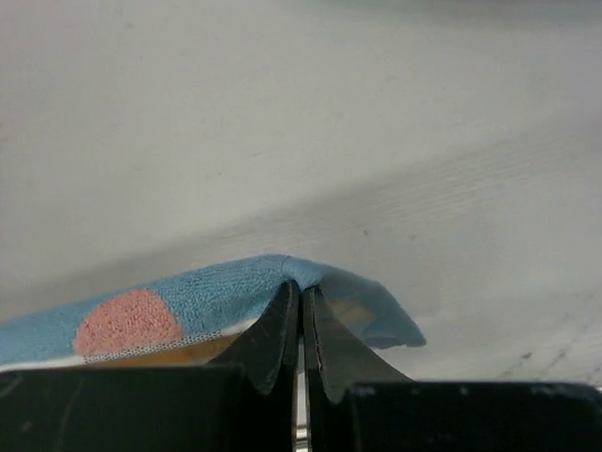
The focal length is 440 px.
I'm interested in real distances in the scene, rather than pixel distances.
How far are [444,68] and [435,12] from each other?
0.174ft

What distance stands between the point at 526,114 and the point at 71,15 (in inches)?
22.41

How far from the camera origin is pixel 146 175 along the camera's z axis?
1.691 feet

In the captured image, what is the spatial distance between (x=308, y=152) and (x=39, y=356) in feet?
1.023

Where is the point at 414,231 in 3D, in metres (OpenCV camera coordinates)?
(0.101, 0.005, 0.391)

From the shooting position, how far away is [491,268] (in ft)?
1.195

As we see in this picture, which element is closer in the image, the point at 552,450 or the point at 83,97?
the point at 552,450

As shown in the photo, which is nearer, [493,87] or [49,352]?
[49,352]

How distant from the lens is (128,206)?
52.3cm

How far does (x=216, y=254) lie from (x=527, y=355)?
1.009 ft

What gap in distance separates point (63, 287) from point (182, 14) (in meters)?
0.362

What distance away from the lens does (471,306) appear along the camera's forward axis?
36.8cm

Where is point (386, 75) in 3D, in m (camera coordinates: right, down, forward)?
(0.080, -0.139, 0.414)

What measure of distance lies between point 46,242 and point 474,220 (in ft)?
1.701

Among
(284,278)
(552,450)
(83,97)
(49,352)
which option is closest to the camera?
(552,450)

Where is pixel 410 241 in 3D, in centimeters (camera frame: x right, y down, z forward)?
(9.7, 1.4, 39.2)

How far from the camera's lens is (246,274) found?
15.4cm

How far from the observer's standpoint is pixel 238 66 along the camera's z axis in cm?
47.9

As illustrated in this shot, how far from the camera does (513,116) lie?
1.208 ft

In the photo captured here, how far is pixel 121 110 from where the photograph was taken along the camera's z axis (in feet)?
1.768

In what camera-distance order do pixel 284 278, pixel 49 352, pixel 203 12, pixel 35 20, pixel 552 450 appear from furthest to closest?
1. pixel 35 20
2. pixel 203 12
3. pixel 49 352
4. pixel 284 278
5. pixel 552 450

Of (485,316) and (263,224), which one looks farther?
(263,224)

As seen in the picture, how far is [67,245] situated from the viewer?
556 millimetres
